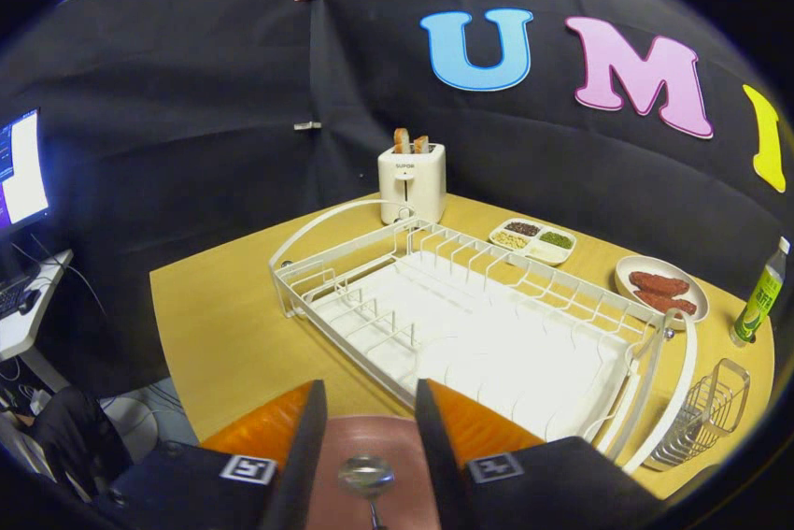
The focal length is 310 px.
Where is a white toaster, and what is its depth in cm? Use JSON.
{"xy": [412, 179], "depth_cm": 52.6}
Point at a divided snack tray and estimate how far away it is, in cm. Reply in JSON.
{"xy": [531, 239], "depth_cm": 52.2}
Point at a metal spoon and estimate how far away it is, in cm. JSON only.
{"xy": [368, 476], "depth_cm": 17.7}
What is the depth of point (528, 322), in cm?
33.3
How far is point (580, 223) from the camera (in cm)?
60.7
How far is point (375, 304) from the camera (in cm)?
38.6
